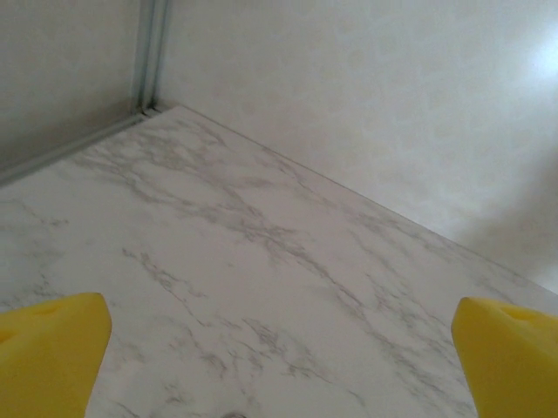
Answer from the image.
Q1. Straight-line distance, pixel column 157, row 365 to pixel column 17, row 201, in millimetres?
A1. about 225 mm

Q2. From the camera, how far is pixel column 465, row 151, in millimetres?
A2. about 501 mm

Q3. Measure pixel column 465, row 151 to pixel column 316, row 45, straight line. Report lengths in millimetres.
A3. about 269 mm

